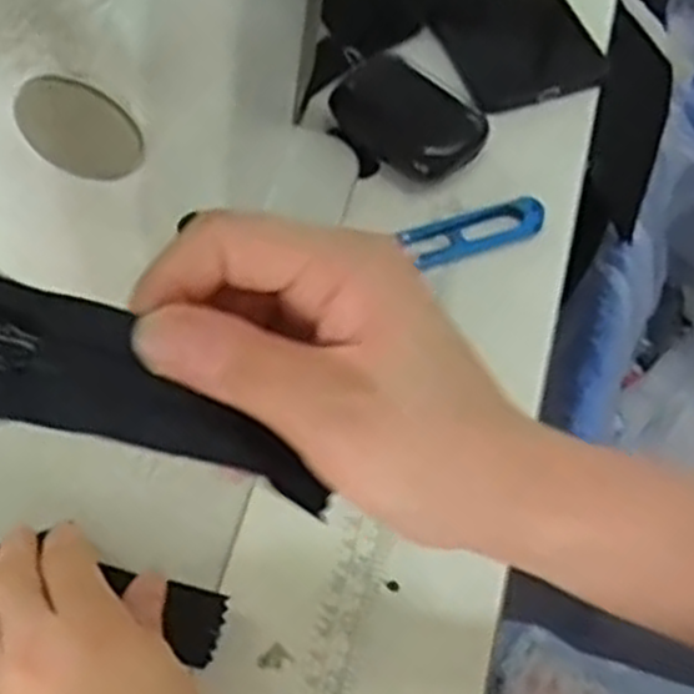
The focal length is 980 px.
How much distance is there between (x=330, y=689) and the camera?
386 mm

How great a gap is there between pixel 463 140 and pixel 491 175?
2.4 centimetres

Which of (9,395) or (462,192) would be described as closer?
(9,395)

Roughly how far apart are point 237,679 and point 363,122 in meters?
0.301

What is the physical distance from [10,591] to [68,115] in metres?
0.172

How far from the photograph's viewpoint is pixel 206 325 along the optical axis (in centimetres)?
24.5

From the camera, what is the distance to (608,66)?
575mm

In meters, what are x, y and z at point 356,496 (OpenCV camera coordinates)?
(0.002, 0.040, 0.260)

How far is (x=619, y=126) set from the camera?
0.570m

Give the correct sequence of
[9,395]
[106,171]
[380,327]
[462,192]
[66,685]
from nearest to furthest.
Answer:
1. [9,395]
2. [380,327]
3. [66,685]
4. [106,171]
5. [462,192]

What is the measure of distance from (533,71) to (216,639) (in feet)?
1.195

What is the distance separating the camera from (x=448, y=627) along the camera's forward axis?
39.3 centimetres

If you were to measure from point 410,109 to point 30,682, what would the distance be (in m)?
0.355

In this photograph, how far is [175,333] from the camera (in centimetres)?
24.3

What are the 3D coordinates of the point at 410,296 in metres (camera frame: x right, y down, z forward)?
(0.017, -0.013, 0.264)

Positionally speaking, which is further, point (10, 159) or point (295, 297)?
point (10, 159)

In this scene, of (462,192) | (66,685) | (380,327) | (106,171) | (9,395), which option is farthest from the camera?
(462,192)

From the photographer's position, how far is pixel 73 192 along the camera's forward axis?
1.241ft

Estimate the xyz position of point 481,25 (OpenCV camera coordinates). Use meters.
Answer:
(0.078, -0.188, 0.586)

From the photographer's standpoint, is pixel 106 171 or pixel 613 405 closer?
pixel 106 171

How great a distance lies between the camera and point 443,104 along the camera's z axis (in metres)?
0.536

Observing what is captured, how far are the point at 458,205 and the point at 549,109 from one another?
84 mm

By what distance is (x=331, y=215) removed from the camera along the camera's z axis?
52.0cm
